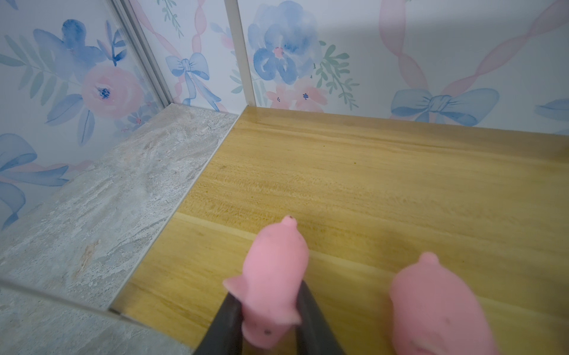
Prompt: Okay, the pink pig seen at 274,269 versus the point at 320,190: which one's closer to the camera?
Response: pink pig seen at 274,269

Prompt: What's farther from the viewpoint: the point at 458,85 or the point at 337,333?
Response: point at 458,85

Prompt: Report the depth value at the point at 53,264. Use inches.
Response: 12.1

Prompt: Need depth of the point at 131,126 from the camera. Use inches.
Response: 22.8

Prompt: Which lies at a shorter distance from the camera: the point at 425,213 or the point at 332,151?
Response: point at 425,213

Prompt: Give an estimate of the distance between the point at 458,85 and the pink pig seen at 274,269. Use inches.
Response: 16.7

